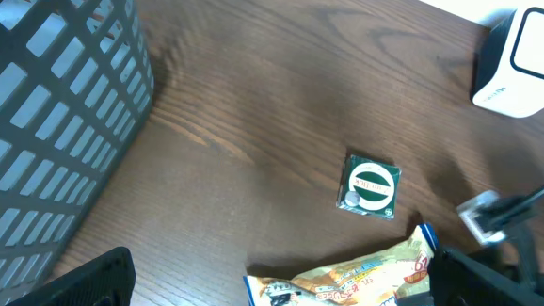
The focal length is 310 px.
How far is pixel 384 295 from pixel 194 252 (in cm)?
20.7

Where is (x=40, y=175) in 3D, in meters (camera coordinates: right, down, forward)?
(-0.159, 0.016, 0.212)

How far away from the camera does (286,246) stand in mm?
351

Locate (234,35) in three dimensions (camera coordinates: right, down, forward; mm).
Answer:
(-52, -165, 431)

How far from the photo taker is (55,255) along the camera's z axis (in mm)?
292

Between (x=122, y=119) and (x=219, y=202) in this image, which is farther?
(x=219, y=202)

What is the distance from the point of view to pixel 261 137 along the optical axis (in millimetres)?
388

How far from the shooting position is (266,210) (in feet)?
1.187

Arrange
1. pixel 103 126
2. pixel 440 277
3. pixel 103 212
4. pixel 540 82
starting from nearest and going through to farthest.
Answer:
pixel 440 277, pixel 103 126, pixel 103 212, pixel 540 82

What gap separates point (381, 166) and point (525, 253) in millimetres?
156

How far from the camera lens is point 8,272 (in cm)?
22.6

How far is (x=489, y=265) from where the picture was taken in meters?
0.284

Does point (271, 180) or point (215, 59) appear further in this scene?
point (215, 59)

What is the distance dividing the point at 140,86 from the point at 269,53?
0.190 meters

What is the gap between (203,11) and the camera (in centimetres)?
43.8

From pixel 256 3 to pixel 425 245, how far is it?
39.4 centimetres

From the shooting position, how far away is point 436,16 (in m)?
0.476

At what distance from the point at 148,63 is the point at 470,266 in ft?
1.043

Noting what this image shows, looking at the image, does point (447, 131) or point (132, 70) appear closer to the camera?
point (132, 70)

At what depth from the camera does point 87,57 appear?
0.206 metres

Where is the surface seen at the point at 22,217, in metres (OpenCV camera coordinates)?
(-0.172, 0.044, 0.212)

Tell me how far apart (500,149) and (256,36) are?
1.234 ft

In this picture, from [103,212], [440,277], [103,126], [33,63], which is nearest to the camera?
[440,277]
